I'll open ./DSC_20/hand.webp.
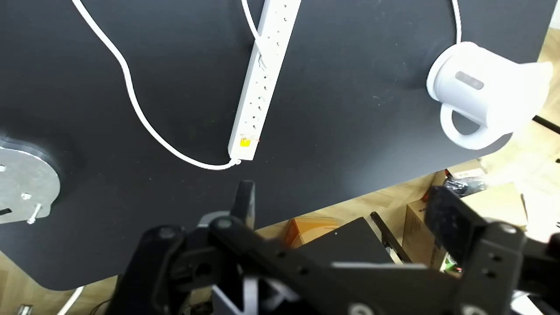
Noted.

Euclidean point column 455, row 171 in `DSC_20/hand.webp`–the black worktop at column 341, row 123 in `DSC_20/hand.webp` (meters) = 1.697
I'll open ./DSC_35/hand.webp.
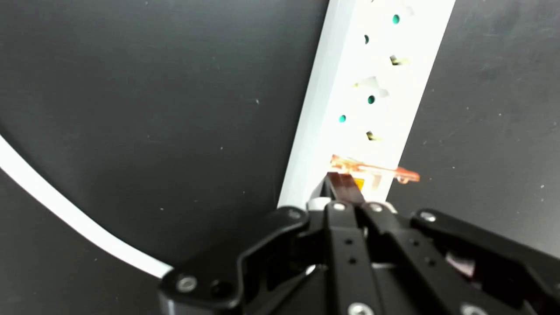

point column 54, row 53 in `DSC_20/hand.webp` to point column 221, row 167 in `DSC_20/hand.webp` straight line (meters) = 0.349
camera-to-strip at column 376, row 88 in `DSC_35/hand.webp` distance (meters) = 0.179
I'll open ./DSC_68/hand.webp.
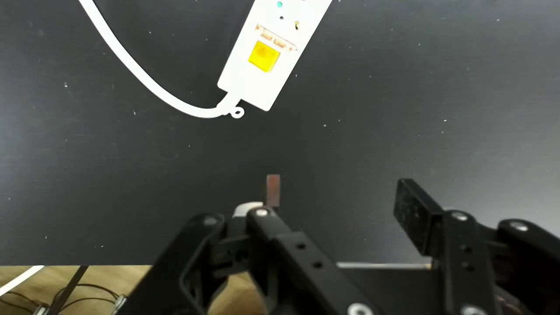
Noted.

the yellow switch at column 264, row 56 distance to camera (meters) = 0.256
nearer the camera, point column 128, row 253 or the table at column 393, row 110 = table at column 393, row 110
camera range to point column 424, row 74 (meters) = 0.301
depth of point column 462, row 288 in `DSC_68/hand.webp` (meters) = 0.077
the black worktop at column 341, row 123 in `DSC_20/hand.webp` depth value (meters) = 0.734
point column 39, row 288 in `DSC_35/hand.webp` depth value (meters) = 0.188
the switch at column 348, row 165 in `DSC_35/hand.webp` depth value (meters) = 0.176
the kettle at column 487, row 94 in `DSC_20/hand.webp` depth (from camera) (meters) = 0.638
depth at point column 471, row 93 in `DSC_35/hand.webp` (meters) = 0.219
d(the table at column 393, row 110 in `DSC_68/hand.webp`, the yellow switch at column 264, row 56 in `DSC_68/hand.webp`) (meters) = 0.145
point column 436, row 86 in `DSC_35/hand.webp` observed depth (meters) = 0.210
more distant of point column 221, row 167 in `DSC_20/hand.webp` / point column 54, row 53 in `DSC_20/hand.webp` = point column 221, row 167 in `DSC_20/hand.webp`
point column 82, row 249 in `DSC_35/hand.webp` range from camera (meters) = 0.187
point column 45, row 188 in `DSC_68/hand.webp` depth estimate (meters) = 0.373
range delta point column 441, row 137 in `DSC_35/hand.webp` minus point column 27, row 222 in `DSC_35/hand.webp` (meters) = 0.049
